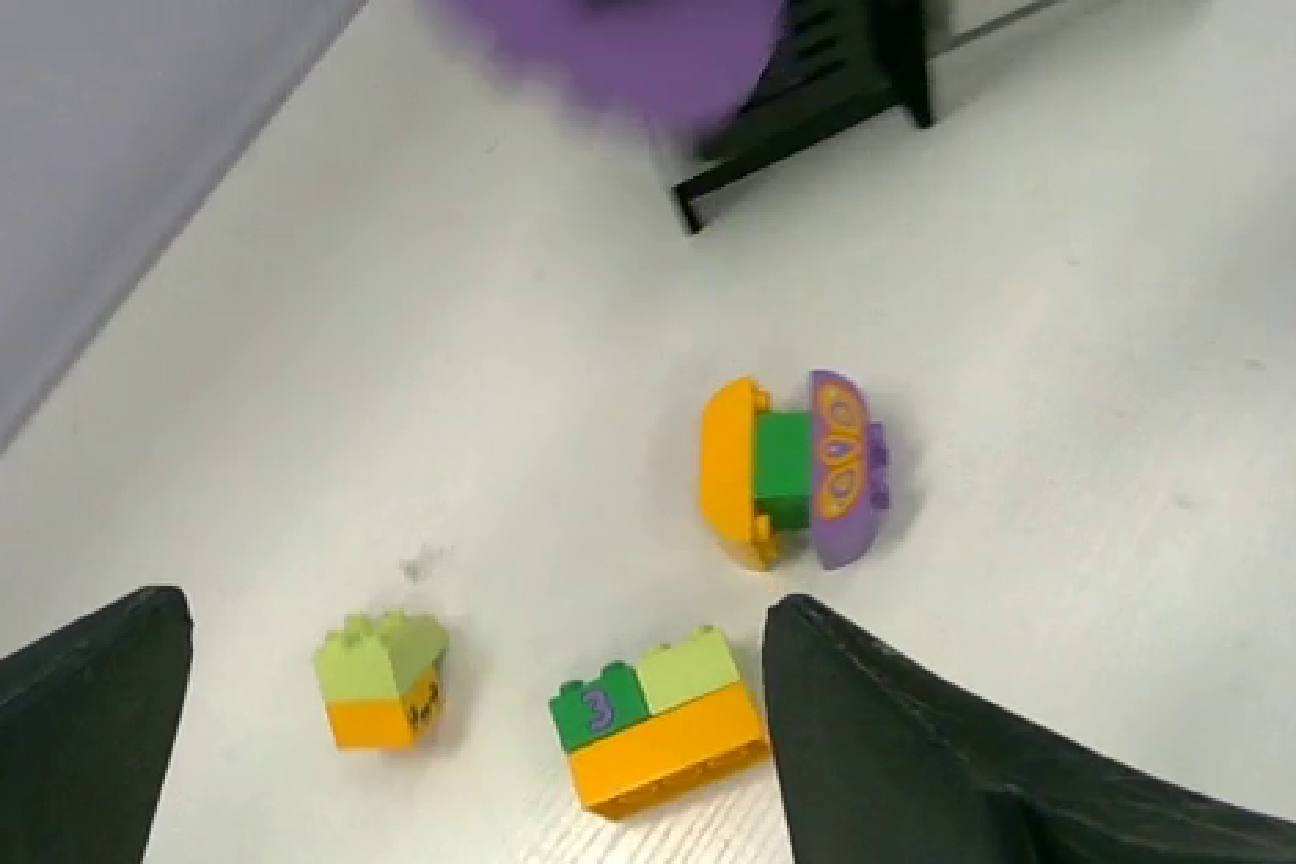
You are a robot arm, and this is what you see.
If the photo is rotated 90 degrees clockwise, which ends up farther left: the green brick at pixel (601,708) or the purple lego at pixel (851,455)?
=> the green brick
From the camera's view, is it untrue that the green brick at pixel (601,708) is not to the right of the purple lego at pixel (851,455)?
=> no
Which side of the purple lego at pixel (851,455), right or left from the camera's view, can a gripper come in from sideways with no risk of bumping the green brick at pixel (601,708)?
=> right
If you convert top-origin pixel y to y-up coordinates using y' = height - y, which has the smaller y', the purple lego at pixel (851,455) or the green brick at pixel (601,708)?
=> the green brick
